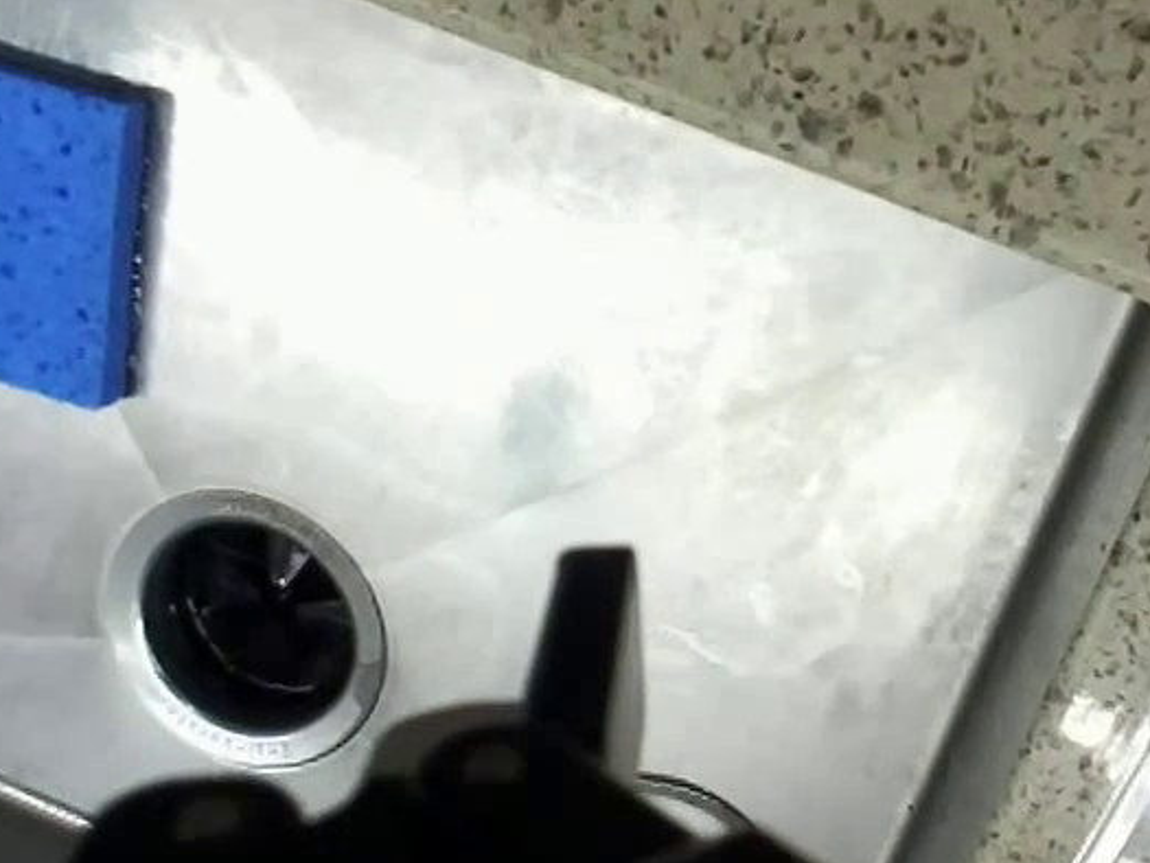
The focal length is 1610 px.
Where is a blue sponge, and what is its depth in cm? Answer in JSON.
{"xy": [38, 136], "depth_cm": 55.1}
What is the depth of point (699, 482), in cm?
55.1
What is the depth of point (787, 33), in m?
0.34
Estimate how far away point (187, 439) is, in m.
0.59
